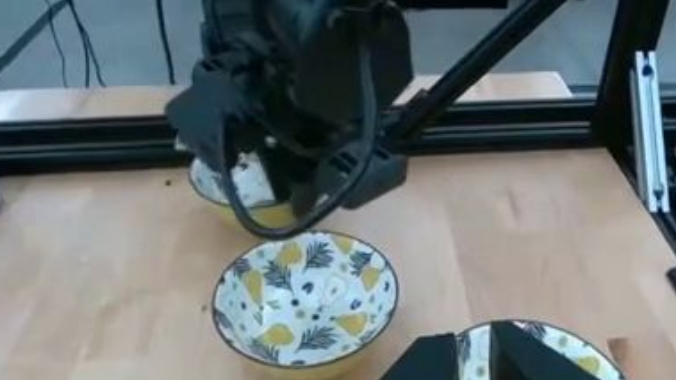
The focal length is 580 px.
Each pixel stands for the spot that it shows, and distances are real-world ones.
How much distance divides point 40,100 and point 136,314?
38.7cm

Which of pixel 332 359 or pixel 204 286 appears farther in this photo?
pixel 204 286

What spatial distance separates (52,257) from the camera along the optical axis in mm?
510

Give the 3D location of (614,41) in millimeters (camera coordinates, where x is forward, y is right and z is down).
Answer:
(536, 265, -142)

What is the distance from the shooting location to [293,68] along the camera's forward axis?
297 millimetres

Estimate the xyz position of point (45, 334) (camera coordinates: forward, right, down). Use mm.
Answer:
(441, -212, 107)

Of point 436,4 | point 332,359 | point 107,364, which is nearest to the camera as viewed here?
point 332,359

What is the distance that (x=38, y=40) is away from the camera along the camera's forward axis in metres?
3.013

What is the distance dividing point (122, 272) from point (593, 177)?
0.438 meters

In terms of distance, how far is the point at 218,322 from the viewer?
0.364 meters

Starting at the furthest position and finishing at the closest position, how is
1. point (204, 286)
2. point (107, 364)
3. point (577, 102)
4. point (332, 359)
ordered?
1. point (577, 102)
2. point (204, 286)
3. point (107, 364)
4. point (332, 359)

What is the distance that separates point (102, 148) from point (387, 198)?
291mm

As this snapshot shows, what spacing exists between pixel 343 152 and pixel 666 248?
0.304 m

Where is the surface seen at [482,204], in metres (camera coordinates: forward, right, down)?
(0.527, 0.135, 0.013)

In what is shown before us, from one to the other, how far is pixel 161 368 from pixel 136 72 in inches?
91.98

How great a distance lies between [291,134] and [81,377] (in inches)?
8.72

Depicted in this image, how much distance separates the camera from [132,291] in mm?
470

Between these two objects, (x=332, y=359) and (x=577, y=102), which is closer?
(x=332, y=359)

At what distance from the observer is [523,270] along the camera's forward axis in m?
0.457

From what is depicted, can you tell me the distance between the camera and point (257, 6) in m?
0.315

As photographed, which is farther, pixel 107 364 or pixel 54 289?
pixel 54 289

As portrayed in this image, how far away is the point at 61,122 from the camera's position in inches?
25.77

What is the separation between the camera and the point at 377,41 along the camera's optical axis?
301 mm
